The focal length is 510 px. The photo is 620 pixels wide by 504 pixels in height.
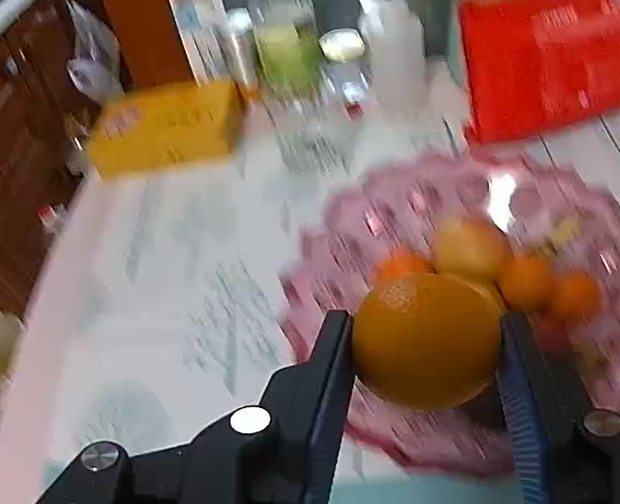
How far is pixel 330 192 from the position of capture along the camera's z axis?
0.514 metres

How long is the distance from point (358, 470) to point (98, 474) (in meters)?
0.302

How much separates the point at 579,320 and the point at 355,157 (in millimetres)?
300

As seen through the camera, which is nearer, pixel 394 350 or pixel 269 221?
pixel 394 350

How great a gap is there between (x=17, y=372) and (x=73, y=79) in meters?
1.390

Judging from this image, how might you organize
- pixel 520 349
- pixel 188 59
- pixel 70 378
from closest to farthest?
1. pixel 520 349
2. pixel 70 378
3. pixel 188 59

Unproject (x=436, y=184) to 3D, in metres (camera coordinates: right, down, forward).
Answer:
(0.108, -0.058, 0.426)

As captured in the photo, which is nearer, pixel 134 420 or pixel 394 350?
pixel 394 350

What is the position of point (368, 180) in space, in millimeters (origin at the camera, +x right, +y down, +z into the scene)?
(48, -60, 421)

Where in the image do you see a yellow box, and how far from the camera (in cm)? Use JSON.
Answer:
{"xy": [165, 130], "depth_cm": 56.0}

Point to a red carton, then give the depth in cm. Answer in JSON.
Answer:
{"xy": [566, 60], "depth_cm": 43.8}

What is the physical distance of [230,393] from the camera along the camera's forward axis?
0.401 metres

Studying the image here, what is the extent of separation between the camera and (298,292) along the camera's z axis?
373 mm

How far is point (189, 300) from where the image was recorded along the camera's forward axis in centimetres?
46.6

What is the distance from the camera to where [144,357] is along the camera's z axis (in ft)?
1.435

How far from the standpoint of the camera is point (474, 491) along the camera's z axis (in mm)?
313

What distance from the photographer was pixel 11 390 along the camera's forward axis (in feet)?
1.448

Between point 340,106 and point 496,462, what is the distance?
0.450 meters

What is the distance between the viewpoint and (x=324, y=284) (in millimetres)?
388
